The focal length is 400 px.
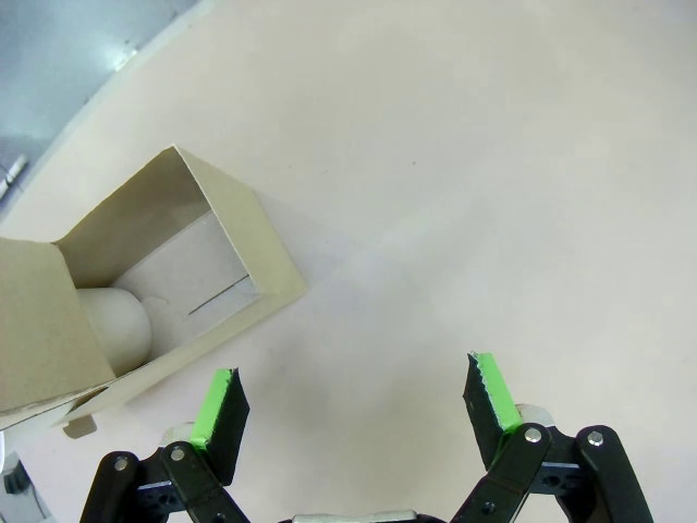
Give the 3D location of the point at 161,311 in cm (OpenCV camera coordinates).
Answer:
(-13.4, 3.1, 26.1)

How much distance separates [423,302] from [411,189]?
0.07 m

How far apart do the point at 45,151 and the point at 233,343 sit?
1.80m

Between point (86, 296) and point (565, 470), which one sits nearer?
point (565, 470)

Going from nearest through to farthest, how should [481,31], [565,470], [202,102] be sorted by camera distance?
[565,470] → [481,31] → [202,102]

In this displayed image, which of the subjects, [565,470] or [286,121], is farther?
[286,121]

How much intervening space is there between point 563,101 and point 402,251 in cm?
16.0

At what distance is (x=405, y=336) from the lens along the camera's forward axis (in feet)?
0.78

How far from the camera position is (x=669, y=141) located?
22.0cm

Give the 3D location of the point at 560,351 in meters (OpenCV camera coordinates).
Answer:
(0.136, 0.054, 0.224)

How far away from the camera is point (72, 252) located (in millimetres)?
186

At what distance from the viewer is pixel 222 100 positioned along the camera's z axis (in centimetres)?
26.7

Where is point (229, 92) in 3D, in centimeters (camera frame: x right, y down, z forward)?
(-8.9, -13.1, 26.7)

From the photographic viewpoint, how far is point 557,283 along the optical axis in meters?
0.23

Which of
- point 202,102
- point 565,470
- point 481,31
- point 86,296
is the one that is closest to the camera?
point 565,470

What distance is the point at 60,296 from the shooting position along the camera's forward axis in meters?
0.15

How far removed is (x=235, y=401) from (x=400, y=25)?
10.62 inches

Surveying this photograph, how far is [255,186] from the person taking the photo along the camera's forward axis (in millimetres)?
258

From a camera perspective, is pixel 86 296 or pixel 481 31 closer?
pixel 86 296

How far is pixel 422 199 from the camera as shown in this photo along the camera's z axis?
0.24 meters

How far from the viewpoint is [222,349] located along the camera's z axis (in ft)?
0.83

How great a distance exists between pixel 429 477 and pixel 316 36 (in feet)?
1.05

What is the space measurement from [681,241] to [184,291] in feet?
1.19
